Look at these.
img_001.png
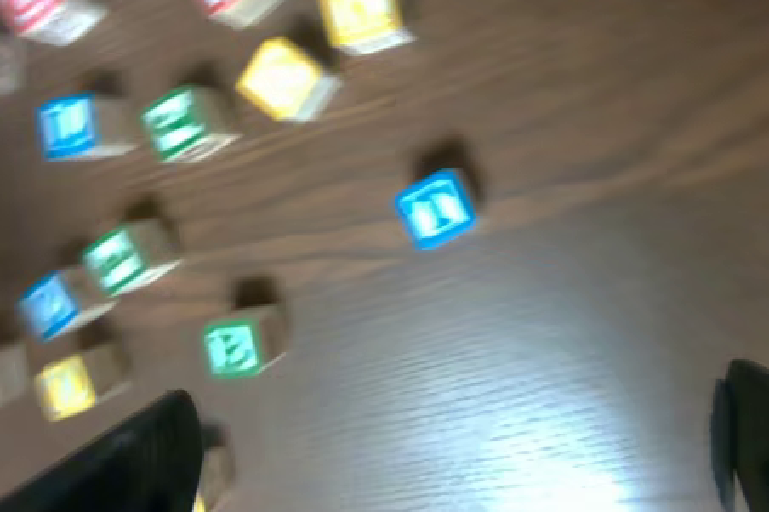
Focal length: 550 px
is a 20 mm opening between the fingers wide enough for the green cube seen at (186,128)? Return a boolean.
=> false
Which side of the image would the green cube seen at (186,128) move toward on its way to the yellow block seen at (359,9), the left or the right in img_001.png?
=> right
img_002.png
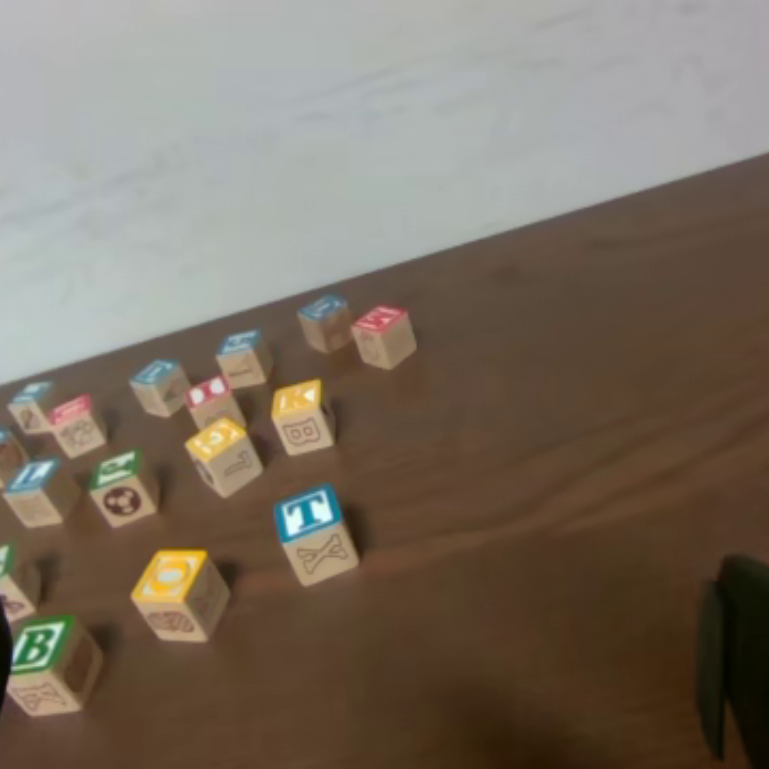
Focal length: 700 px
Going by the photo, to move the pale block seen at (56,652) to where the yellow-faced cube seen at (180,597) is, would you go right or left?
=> right
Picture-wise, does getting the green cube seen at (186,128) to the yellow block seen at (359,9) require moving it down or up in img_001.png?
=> up
